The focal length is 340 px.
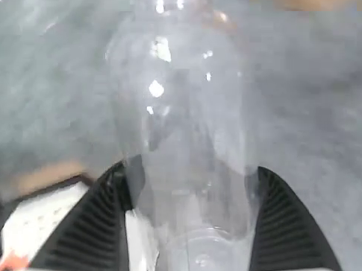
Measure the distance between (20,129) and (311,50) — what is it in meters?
0.191

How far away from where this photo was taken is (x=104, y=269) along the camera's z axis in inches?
3.51

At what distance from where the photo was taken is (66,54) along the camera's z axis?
20.6cm

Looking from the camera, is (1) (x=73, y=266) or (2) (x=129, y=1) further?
(2) (x=129, y=1)

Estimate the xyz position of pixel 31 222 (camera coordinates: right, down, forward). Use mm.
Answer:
(-97, 57, 233)

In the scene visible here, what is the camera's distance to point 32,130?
227 mm

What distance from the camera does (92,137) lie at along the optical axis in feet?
0.750

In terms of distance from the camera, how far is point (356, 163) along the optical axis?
9.06 inches

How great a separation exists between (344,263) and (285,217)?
0.213 m

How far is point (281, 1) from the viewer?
0.187m

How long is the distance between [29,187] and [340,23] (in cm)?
22.9

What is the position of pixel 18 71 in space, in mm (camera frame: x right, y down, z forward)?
(-98, -39, 212)

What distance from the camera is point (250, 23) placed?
19.4 cm

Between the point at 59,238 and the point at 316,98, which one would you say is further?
the point at 316,98

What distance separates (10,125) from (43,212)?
2.36 inches

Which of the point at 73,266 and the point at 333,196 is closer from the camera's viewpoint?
the point at 73,266

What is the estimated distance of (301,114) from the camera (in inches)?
8.50
